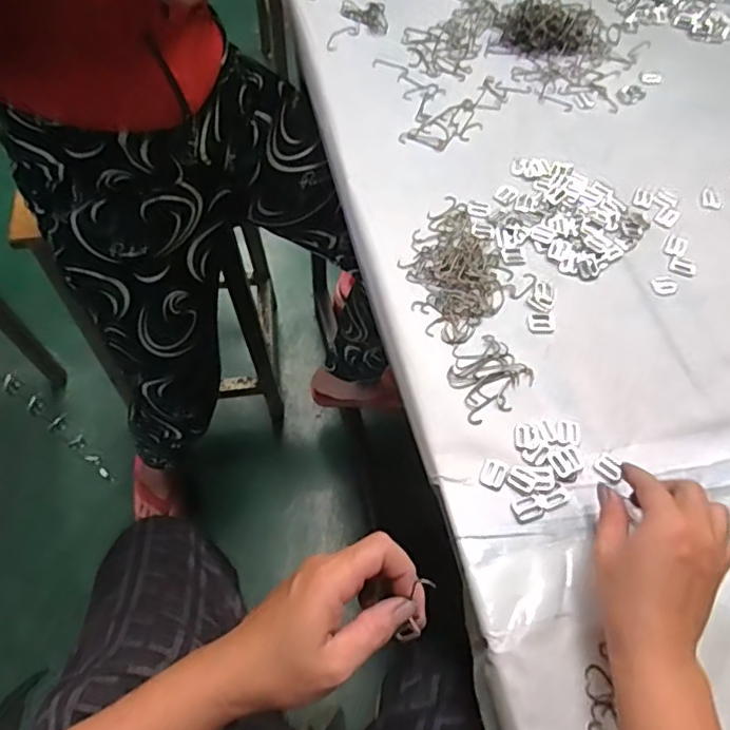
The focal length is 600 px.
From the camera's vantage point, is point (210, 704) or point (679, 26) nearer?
point (210, 704)

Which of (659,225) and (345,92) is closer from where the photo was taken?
(659,225)

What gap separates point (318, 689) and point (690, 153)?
625 mm

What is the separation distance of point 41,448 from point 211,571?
2.755 feet

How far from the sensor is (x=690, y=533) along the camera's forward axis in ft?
1.178

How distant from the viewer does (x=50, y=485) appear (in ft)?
4.101

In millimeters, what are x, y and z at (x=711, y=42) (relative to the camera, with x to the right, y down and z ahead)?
(415, -386, 723)

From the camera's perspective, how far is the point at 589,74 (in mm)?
687

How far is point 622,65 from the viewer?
0.698 metres

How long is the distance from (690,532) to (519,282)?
266 mm

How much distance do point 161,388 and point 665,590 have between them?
636mm

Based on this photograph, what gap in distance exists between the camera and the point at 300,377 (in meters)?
1.382

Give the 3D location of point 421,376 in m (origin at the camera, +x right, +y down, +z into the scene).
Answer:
(0.047, 0.009, 0.503)

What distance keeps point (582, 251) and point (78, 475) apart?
111.9 cm

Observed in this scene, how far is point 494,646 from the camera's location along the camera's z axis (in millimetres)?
411

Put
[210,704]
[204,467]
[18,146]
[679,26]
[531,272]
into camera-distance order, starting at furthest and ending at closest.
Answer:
[204,467]
[679,26]
[18,146]
[531,272]
[210,704]

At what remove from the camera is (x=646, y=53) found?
0.714 m

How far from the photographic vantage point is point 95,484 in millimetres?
1275

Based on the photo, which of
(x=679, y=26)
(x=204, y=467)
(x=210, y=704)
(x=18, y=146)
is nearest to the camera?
(x=210, y=704)

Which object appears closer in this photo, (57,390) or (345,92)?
(345,92)

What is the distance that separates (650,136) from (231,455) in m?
0.978

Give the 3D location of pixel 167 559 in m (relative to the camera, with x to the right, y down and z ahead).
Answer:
(-0.193, 0.190, 0.588)

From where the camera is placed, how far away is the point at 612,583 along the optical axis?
369 millimetres
